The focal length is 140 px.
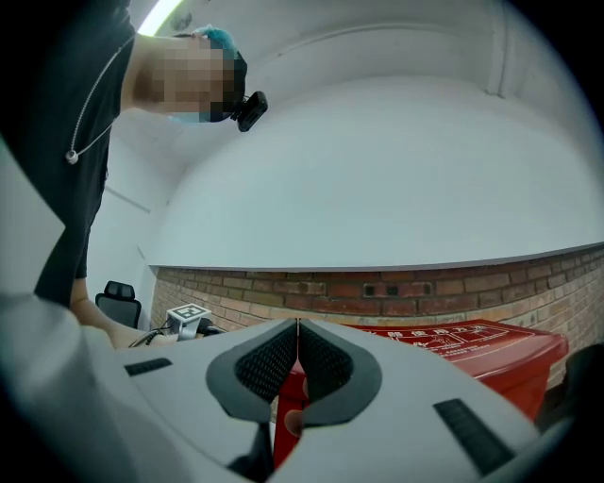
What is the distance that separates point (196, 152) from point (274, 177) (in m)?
1.963

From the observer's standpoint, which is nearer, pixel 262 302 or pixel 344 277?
pixel 344 277

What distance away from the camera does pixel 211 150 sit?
1.238 m

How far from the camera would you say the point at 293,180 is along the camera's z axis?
21.58 inches

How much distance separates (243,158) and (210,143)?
3.782ft

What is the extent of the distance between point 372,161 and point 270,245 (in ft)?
1.537

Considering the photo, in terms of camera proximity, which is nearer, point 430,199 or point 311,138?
point 430,199

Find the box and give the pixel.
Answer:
(472, 347)

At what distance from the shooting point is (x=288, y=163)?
1.970ft

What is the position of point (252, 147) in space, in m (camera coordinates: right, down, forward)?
(-0.333, -0.637, 0.824)

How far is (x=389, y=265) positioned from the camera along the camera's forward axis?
32.0cm

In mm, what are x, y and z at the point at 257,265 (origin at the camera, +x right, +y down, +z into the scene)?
(-157, 80, 479)

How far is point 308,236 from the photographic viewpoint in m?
0.438

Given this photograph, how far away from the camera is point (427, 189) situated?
1.088ft

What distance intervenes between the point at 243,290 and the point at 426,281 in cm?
74.9

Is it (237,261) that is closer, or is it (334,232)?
(334,232)

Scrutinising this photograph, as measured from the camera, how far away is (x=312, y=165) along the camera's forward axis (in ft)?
1.758

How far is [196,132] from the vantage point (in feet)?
4.575
